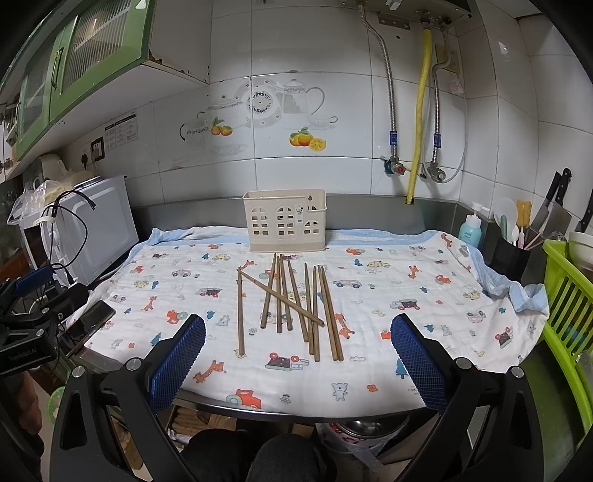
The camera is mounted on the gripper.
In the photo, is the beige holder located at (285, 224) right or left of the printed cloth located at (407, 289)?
left
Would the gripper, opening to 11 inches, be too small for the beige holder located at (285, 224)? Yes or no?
no
